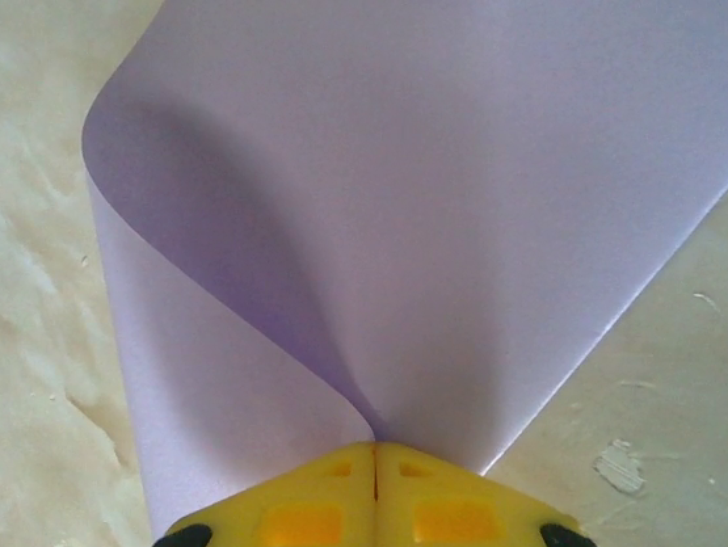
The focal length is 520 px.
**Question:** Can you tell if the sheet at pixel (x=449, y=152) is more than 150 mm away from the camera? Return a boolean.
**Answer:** False

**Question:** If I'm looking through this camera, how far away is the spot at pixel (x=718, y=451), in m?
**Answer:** Looks like 0.070 m.

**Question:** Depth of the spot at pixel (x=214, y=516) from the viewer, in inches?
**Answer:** Somewhere near 2.6 in.

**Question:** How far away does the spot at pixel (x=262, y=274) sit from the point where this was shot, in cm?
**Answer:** 9.9 cm from the camera.

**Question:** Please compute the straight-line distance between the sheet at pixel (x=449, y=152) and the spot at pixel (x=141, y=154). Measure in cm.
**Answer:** It comes to 6.7 cm.

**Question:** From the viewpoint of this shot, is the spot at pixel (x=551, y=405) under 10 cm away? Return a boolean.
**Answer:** True

